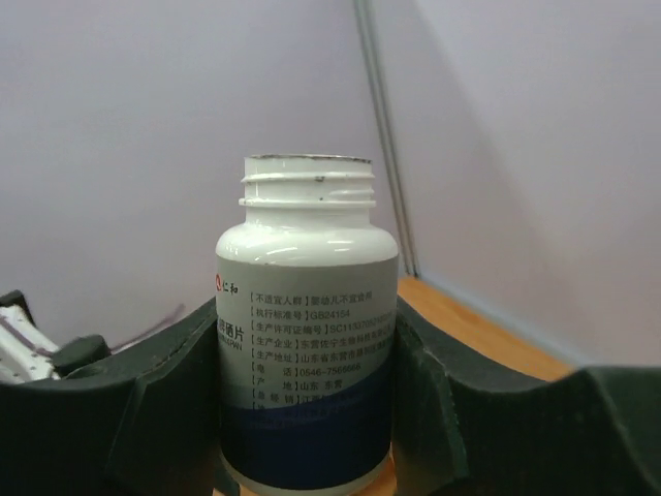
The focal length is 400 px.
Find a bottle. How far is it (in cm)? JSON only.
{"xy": [306, 278], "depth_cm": 9.0}
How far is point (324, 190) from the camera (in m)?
0.10
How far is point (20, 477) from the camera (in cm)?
4.6
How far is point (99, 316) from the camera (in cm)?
86.5
